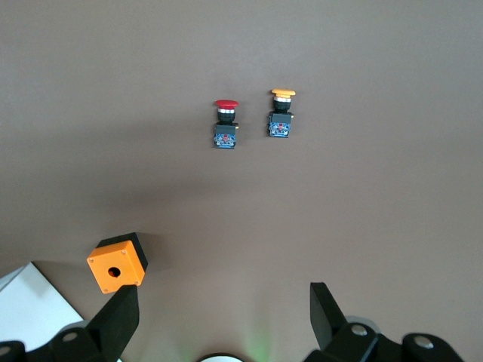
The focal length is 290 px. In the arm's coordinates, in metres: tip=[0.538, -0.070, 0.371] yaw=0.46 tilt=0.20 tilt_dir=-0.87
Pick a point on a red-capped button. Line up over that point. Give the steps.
Red-capped button: pixel (223, 103)
Going straight down, the gripper lands at: (224, 152)
Gap right in the image ≈ 0.001 m
Gap up in the image ≈ 0.085 m
Image right, in the arm's axes = (cos(yaw), sin(yaw)) = (cos(0.46), sin(0.46)) = (0.896, 0.444)
Image up, in the arm's axes = (-sin(yaw), cos(yaw)) = (-0.444, 0.896)
Move = gap right × image right + gap up × image up = 0.001 × (0.896, 0.444) + 0.085 × (-0.444, 0.896) = (-0.037, 0.077) m
Target = tip + move = (0.538, -0.070) + (-0.037, 0.077) = (0.501, 0.007) m
Distance to move = √((-0.037)² + 0.077²) = 0.085 m
Already lined up (within 0.02 m)? 0.085 ≥ 0.02, so no
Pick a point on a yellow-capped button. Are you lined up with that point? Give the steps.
Yellow-capped button: pixel (284, 93)
Going straight down, the gripper lands at: (224, 152)
Gap right in the image ≈ 0.098 m
Gap up in the image ≈ 0.099 m
Image right, in the arm's axes = (cos(yaw), sin(yaw)) = (cos(0.46), sin(0.46)) = (0.896, 0.444)
Image up, in the arm's axes = (-sin(yaw), cos(yaw)) = (-0.444, 0.896)
Move = gap right × image right + gap up × image up = 0.098 × (0.896, 0.444) + 0.099 × (-0.444, 0.896) = (0.044, 0.132) m
Target = tip + move = (0.538, -0.070) + (0.044, 0.132) = (0.582, 0.062) m
Distance to move = √(0.044² + 0.132²) = 0.139 m
Lined up (within 0.02 m)? 0.139 ≥ 0.02, so no
